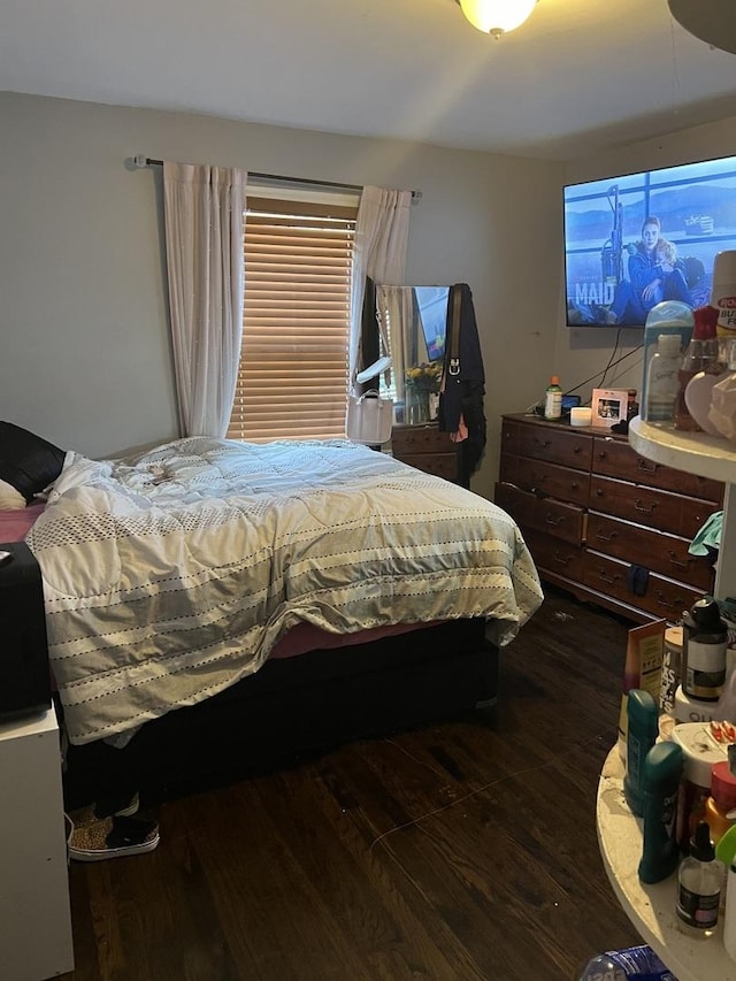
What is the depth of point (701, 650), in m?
0.959
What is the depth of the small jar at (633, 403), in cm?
366.6
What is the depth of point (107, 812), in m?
2.123
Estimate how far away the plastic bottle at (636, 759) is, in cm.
94.9
